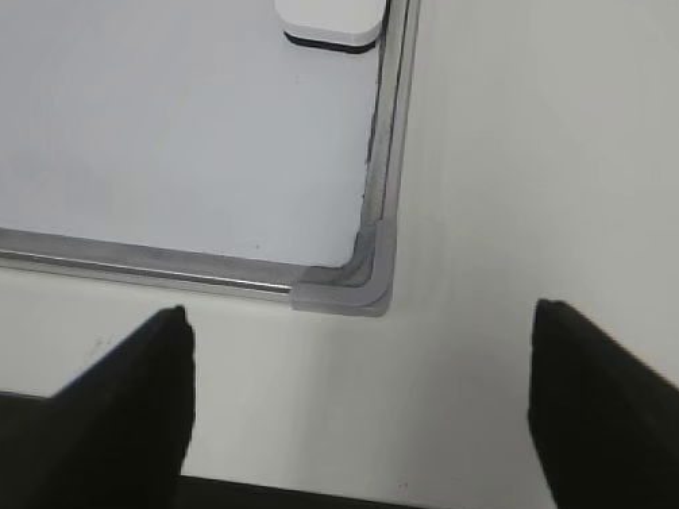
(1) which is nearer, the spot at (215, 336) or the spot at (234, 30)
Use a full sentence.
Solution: Weighing the spot at (215, 336) against the spot at (234, 30) for camera distance, the nearer is the spot at (215, 336).
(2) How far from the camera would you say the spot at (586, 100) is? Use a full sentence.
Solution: The distance from the camera to the spot at (586, 100) is 36.2 cm.
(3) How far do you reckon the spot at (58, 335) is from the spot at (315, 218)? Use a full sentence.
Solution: The Euclidean distance from the spot at (58, 335) to the spot at (315, 218) measures 13.3 cm.
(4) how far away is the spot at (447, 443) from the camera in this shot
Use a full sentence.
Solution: The z-distance from the camera to the spot at (447, 443) is 29.9 cm.
